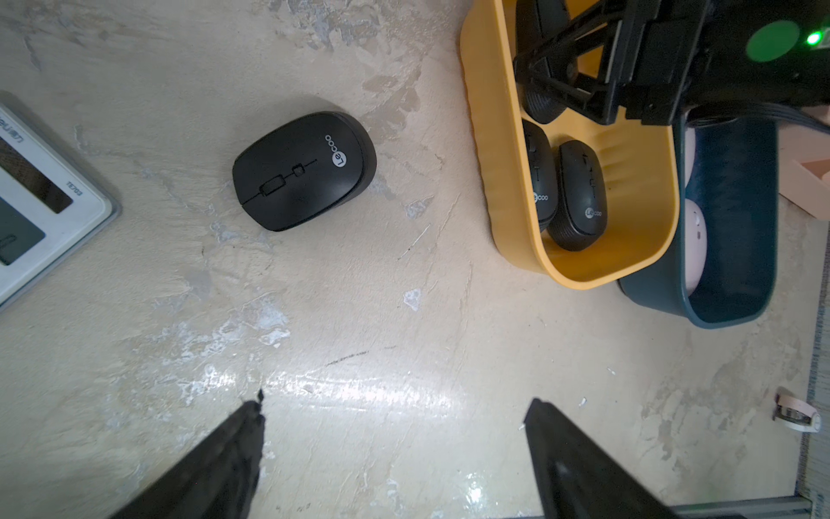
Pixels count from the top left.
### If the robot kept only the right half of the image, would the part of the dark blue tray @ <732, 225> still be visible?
yes

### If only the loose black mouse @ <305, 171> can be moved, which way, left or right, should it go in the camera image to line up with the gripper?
right

